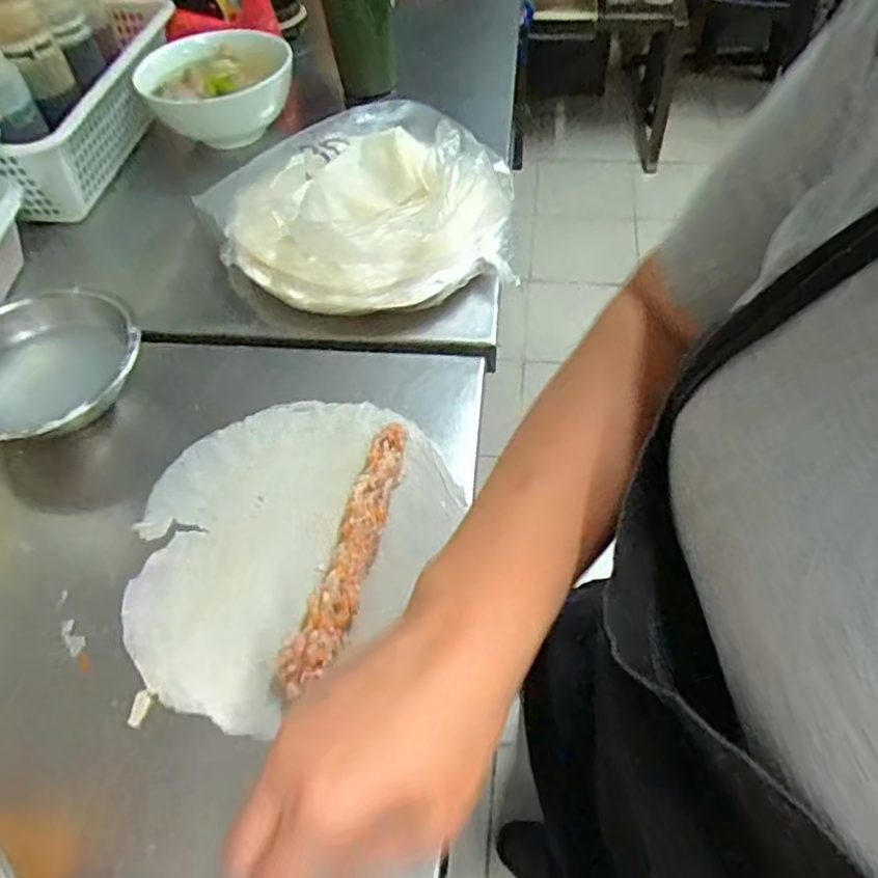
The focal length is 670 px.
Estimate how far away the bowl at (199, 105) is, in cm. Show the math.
Edge pixels: (132, 80), (292, 80)
Real size ≈ 18.0 cm
Size in the image = 292 − 132 = 160 px
Distance = focal length × real size / size in the image = 670 × 18.0 / 160 = 75.4 cm
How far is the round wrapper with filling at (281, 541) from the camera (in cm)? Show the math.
Edge pixels: (129, 725), (425, 434)
Real size ≈ 28.5 cm
Size in the image = √((425 − 129)² + (725 − 434)²) = 415 px
Distance = focal length × real size / size in the image = 670 × 28.5 / 415 = 46.0 cm
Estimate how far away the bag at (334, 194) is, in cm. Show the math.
Edge pixels: (193, 202), (512, 202)
Real size ≈ 30.3 cm
Size in the image = 512 − 193 = 319 px
Distance = focal length × real size / size in the image = 670 × 30.3 / 319 = 63.6 cm
